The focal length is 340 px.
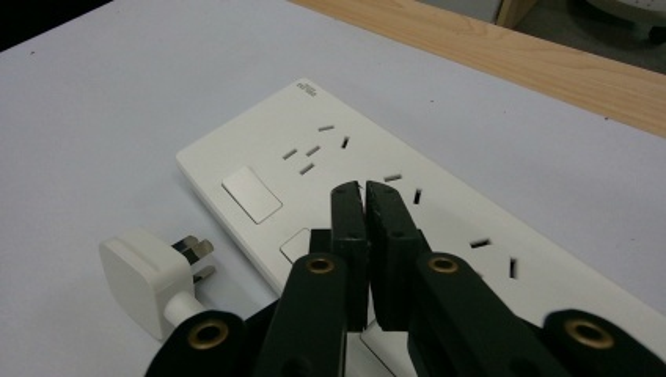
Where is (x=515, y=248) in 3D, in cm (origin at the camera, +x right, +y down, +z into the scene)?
(6.8, 2.2, 12.5)

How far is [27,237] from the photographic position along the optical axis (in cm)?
17.3

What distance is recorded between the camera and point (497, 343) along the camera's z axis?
0.050 metres

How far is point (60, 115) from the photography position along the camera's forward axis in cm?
23.1

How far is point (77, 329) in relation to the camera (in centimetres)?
14.4

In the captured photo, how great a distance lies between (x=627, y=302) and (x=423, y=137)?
0.116 metres

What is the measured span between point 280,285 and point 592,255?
0.134 metres

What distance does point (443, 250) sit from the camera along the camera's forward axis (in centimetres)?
12.7

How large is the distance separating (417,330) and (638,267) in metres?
0.132

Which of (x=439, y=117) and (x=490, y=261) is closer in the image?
(x=490, y=261)

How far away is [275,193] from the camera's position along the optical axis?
0.148 meters

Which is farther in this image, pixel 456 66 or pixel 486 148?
pixel 456 66

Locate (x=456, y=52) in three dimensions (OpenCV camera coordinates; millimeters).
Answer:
(100, -109, 274)

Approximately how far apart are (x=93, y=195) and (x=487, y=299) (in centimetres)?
20.4

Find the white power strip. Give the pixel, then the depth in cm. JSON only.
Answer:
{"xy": [330, 168], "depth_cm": 15.4}

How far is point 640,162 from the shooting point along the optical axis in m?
0.174

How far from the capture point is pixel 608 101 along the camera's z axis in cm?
23.0

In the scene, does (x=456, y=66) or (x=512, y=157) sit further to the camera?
(x=456, y=66)
